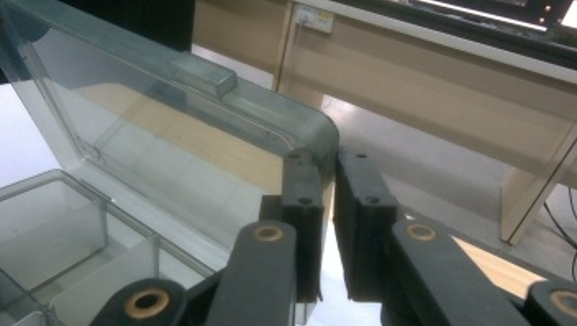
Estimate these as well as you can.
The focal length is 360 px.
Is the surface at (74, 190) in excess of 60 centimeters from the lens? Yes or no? no
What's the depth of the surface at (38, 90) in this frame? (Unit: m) Somewhere near 0.209 meters.
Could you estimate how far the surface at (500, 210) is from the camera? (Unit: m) It's about 1.692 meters away.
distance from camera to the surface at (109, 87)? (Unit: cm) Its depth is about 18.2 centimeters.
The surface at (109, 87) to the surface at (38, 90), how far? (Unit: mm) I'd say 62 millimeters.
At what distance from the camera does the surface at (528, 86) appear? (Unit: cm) It's 123.0 centimeters away.
